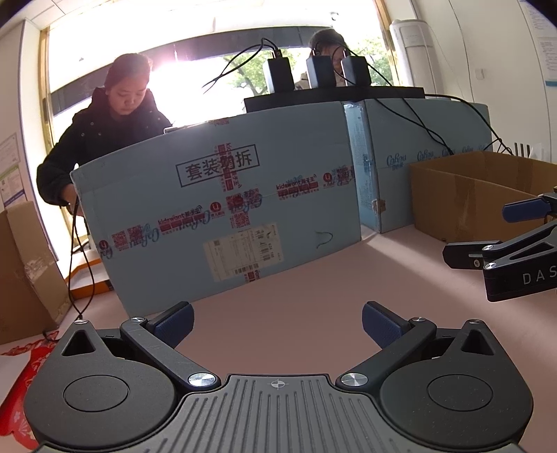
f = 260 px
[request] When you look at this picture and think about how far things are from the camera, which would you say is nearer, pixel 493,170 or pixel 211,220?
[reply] I'd say pixel 211,220.
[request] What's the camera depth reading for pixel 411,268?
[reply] 38.5 centimeters from the camera.
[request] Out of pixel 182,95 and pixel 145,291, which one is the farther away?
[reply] Probably pixel 182,95.
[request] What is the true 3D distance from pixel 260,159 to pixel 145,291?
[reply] The distance is about 29.3 centimeters.
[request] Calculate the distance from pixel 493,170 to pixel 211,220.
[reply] approx 67.0 centimeters
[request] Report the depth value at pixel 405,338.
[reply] I'd estimate 7.7 centimeters.
